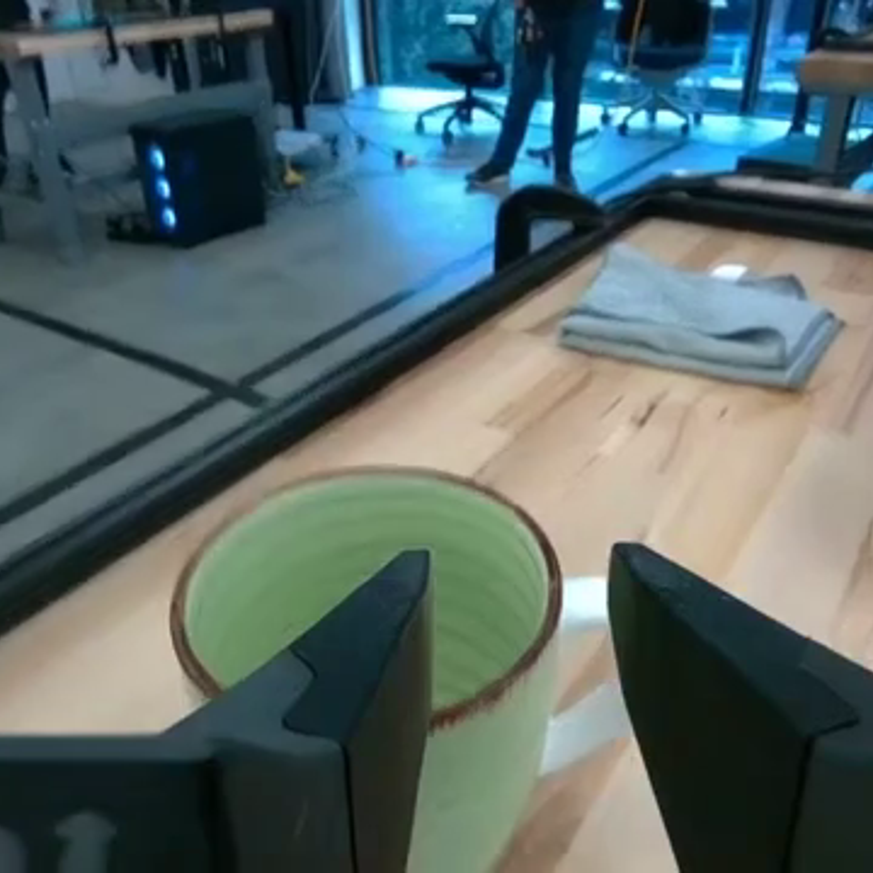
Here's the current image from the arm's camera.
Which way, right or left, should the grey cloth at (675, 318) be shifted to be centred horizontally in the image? left
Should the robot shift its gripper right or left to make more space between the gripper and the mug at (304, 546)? right
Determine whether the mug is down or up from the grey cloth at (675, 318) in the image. down
